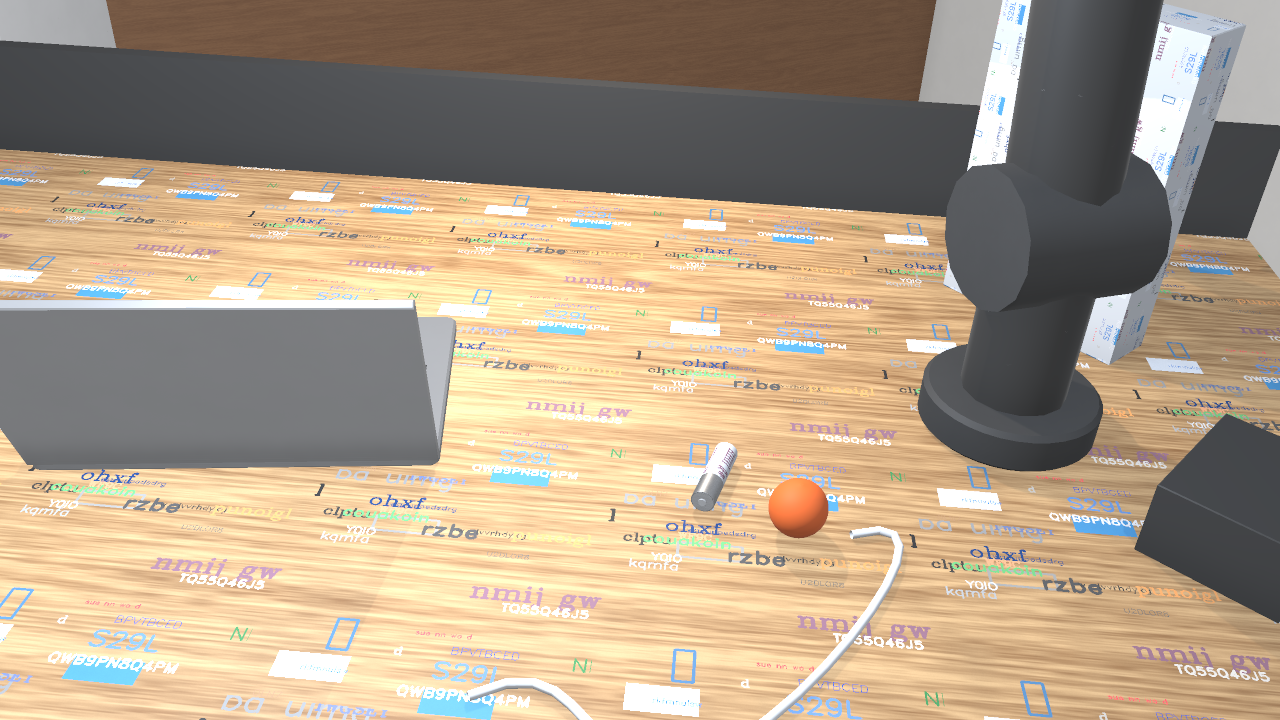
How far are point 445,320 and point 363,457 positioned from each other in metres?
0.206

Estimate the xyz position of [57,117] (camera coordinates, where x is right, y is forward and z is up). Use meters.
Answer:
(-0.685, 1.338, 0.285)

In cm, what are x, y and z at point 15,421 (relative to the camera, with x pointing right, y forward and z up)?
(-43.8, 79.7, -4.3)

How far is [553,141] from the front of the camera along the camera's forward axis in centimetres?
130.0

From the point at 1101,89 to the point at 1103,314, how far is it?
1.009 feet

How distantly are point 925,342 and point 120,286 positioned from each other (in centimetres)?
76.1

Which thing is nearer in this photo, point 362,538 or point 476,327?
point 362,538

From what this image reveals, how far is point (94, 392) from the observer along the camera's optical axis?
773 millimetres

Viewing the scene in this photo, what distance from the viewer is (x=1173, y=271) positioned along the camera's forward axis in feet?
3.905

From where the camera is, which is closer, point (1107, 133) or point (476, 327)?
point (1107, 133)

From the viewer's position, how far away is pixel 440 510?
830mm

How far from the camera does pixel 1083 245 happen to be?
0.802 metres

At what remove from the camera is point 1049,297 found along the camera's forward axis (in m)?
0.827

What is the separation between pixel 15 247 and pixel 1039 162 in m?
0.968

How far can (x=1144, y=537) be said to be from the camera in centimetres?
81.2

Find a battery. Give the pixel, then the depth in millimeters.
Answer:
[714, 477], 846 millimeters

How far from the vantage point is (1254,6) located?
300.2 centimetres

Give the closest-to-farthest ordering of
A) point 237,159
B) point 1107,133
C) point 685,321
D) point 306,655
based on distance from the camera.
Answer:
1. point 306,655
2. point 1107,133
3. point 685,321
4. point 237,159
